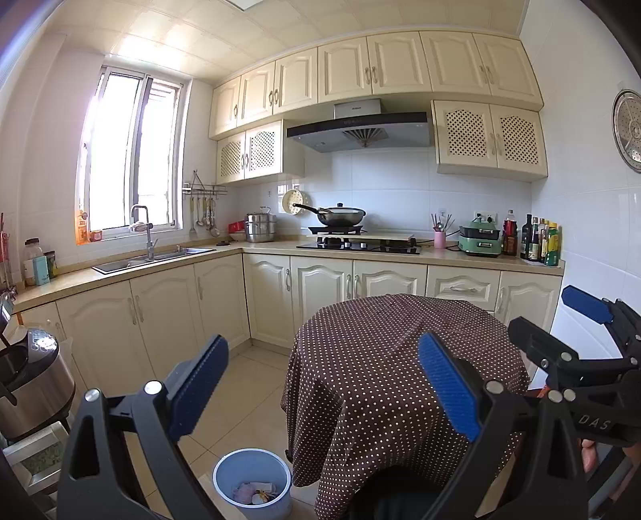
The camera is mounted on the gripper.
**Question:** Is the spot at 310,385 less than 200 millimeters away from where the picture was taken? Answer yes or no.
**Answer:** no

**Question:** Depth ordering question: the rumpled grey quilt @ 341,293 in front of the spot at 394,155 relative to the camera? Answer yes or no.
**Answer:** rumpled grey quilt not found

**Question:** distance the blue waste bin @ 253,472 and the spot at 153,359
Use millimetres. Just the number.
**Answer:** 821

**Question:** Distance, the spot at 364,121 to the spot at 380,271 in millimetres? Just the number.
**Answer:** 877

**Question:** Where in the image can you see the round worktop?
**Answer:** 400,359

